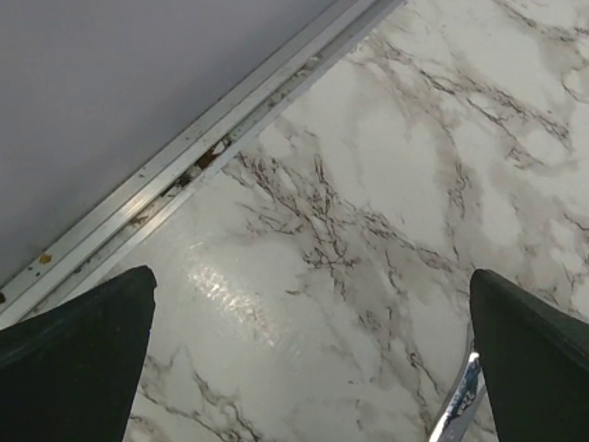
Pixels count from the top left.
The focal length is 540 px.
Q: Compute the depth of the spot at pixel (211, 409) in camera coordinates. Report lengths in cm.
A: 32.7 cm
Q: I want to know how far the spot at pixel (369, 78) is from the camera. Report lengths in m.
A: 0.394 m
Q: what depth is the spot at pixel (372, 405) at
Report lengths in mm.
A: 339 mm
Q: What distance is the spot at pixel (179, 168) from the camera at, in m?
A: 0.374 m
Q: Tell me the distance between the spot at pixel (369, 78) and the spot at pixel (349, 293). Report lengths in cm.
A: 15.8 cm
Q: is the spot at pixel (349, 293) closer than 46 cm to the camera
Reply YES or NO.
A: YES
